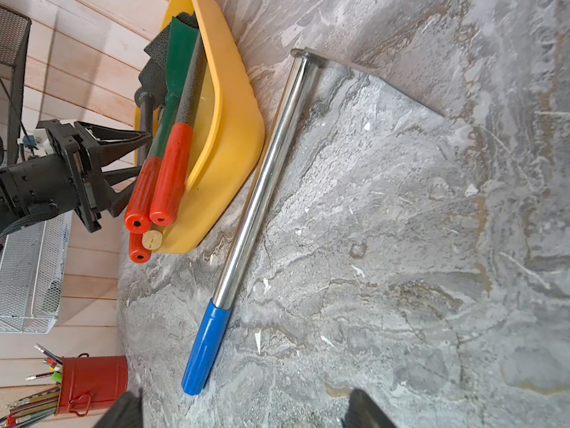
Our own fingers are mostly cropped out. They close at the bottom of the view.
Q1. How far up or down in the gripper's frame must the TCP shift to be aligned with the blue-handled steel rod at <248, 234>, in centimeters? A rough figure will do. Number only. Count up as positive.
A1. -6

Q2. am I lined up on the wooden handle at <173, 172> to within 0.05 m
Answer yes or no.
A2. no

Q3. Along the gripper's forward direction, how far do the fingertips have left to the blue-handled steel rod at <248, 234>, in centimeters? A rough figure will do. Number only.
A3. 22

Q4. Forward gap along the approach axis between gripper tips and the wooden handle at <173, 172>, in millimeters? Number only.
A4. 241

